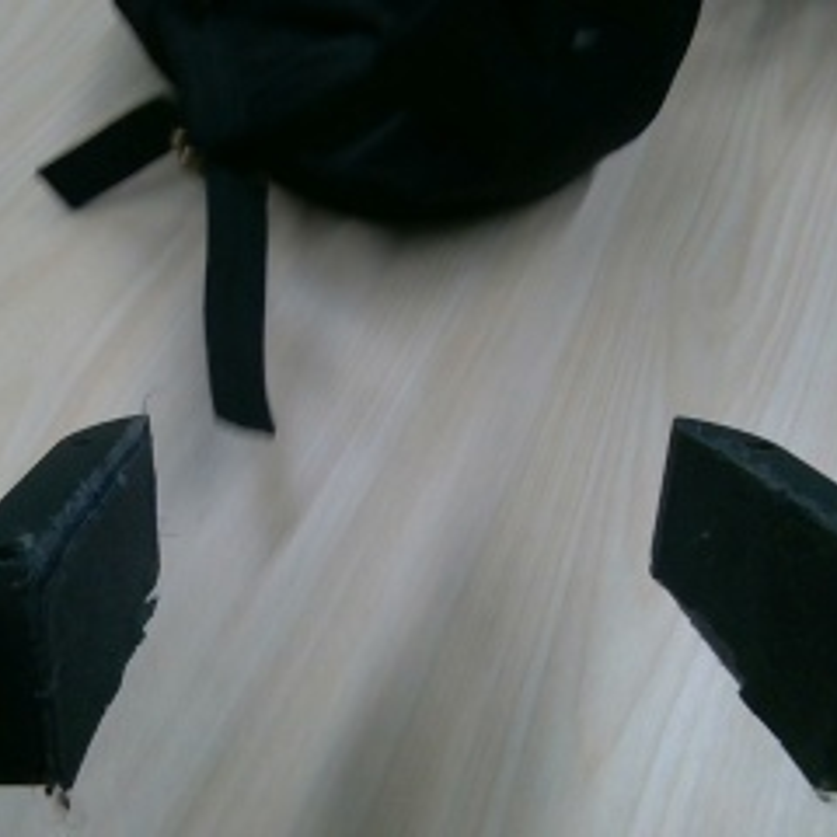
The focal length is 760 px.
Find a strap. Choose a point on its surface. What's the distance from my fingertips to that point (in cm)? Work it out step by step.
Where the fingertips would meet: at (406, 469), depth ≈ 11.4 cm
Strap: at (235, 190), depth ≈ 19.2 cm
Ahead = object depth - fingertip depth = 19.2 - 11.4 = 7.8 cm
Right of the fingertips ≈ -3.7 cm
Down from the fingertips ≈ -6.5 cm
Distance = √(ahead² + right² + down²) = √(7.8² + (-3.7)² + (-6.5)²) = 10.8 cm
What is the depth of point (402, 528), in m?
0.185
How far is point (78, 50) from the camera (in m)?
0.291
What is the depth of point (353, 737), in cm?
16.1
